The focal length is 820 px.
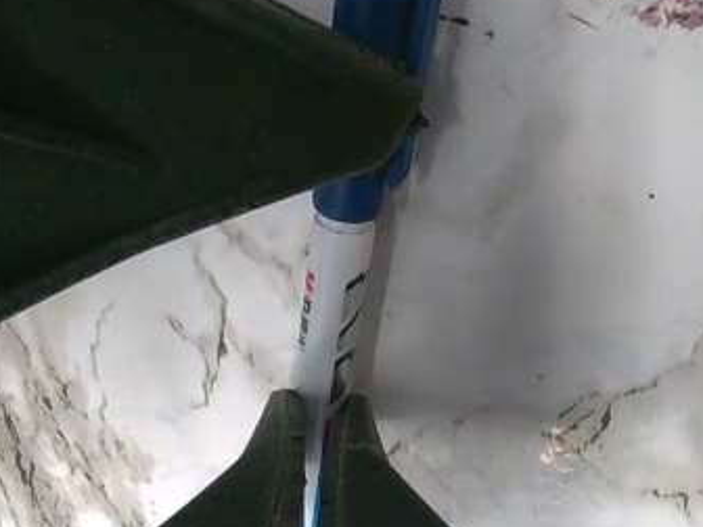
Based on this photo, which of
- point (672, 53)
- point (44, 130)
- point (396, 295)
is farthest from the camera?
point (396, 295)

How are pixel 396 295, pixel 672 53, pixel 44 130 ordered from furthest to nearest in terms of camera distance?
pixel 396 295 > pixel 672 53 > pixel 44 130

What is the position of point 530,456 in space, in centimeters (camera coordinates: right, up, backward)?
(3.2, -3.5, -14.5)

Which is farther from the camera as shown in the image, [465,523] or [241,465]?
[465,523]

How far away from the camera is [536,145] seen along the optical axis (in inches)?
4.92

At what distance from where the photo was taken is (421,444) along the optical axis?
5.96 inches

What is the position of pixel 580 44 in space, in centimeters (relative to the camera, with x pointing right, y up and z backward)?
(3.3, 3.1, -11.8)

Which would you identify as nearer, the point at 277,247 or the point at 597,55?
the point at 597,55

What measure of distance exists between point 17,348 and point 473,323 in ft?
0.330

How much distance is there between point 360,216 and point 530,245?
0.092ft

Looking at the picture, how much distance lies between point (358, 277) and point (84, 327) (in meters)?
0.067

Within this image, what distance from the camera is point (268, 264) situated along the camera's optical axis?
0.148 meters

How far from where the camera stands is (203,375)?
0.532ft

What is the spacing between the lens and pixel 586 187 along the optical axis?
4.90 inches

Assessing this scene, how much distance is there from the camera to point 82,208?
0.102 meters

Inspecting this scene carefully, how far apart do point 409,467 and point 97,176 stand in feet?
0.276

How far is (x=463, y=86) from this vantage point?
125 millimetres

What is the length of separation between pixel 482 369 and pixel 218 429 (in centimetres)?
5.8

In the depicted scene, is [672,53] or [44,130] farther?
[672,53]

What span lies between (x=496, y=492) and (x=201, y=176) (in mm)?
83

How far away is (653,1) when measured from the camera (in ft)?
0.370

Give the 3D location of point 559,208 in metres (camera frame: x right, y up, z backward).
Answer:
(0.032, 0.008, -0.127)

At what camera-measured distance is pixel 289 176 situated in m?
0.112
